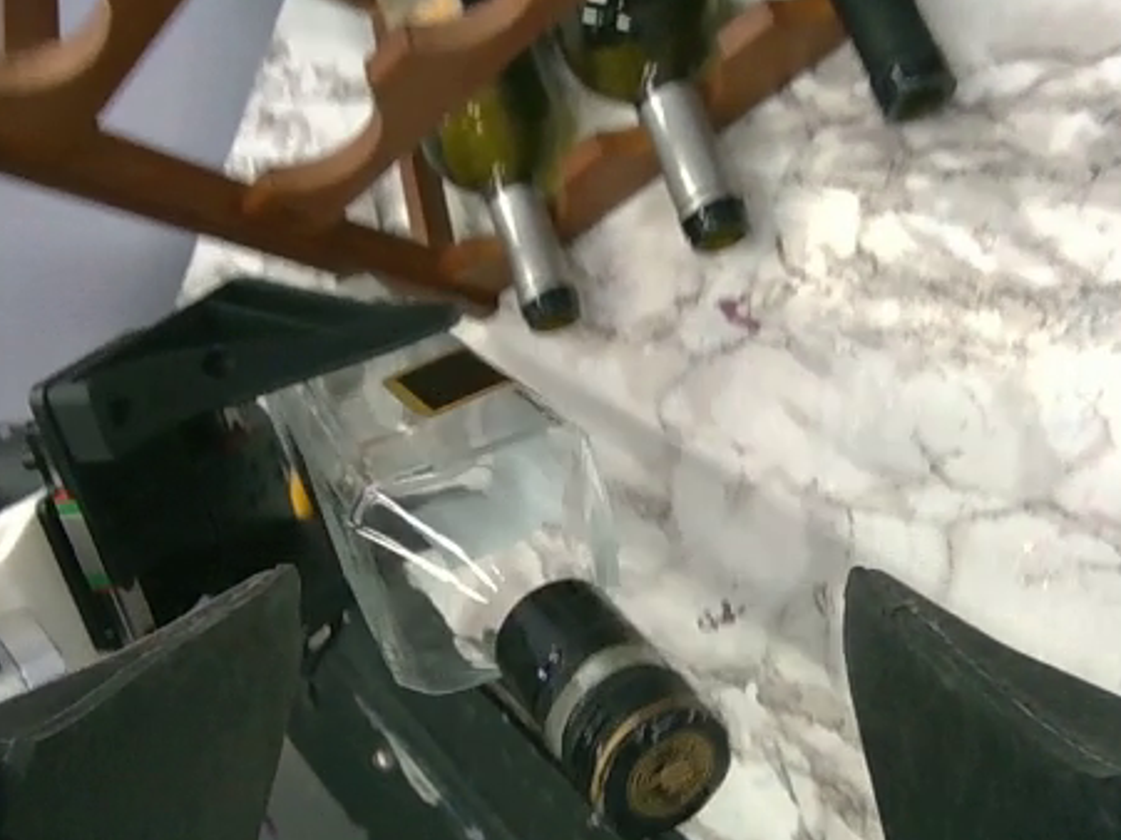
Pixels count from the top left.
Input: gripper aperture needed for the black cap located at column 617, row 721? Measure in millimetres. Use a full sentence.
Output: Measured across, the black cap located at column 617, row 721 comes to 27 mm.
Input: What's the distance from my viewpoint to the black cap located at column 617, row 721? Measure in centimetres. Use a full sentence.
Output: Relative to the camera, the black cap located at column 617, row 721 sits at a depth of 17.7 cm.
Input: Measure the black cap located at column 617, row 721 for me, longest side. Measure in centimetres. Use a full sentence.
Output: The object referred to as the black cap located at column 617, row 721 is roughly 5.5 cm long.
